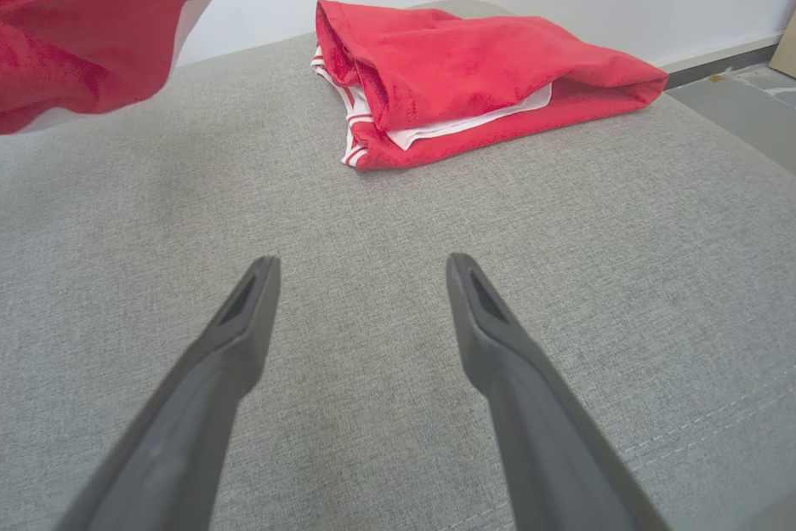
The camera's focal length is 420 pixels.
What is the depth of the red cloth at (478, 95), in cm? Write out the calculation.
Actual span ≈ 20.5 cm
Edges: (335, 84), (639, 108)
Apparent span = sqrt((639 - 335)^2 + (108 - 84)^2) = 305 px
Distance from the camera = focal length * actual span / apparent span = 420 * 20.5 / 305 = 28.2 cm
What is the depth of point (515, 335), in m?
0.084
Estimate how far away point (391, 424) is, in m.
0.171
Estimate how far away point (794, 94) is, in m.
0.813
